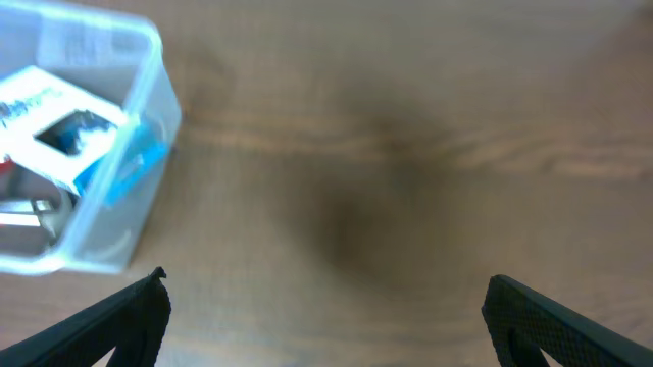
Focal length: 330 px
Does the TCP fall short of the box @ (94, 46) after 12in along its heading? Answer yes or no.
no

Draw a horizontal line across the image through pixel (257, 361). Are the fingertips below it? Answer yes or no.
no

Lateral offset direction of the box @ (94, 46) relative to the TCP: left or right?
left

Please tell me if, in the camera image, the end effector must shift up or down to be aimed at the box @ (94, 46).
up

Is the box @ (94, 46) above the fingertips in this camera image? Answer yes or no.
yes

